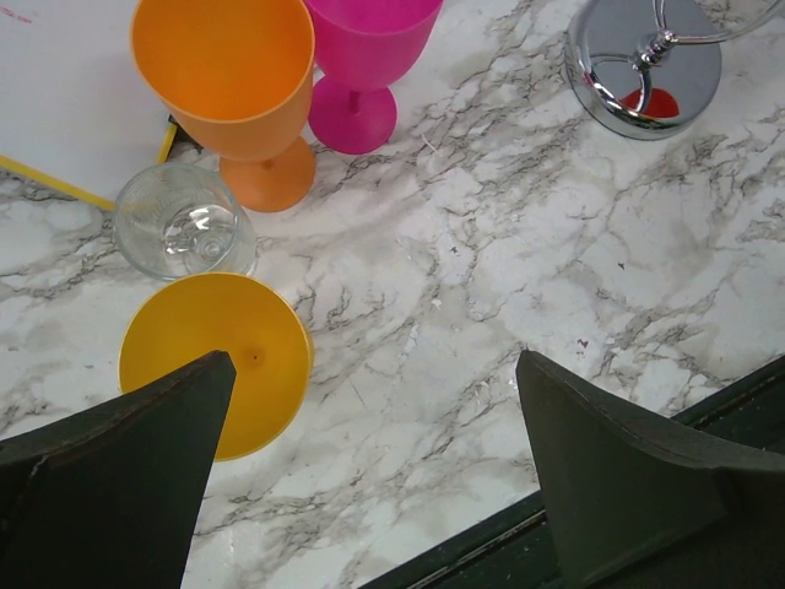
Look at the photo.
> To put the yellow cup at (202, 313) on the opposite side of the pink goblet in the camera's view, should it be moved right or left?
right
> If the yellow cup were shoved to the left across the picture, would it head toward the edge or the middle?
the edge
> Sliding a ruler held flat across the picture from its bottom edge upward, which of the pink goblet or the yellow cup does the ruler reach first?
the yellow cup
